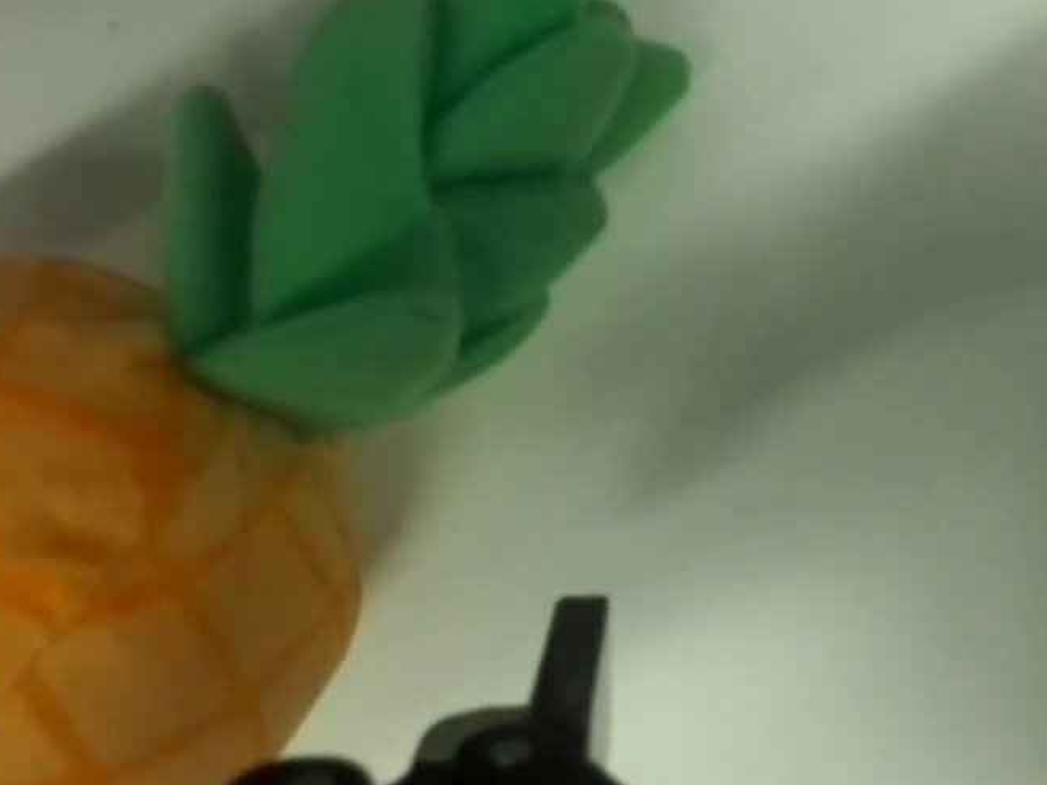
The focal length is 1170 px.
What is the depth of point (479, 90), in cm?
14.0
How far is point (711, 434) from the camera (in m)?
0.19
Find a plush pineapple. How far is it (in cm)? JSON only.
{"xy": [5, 548], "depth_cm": 12.5}
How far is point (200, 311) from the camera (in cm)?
14.1
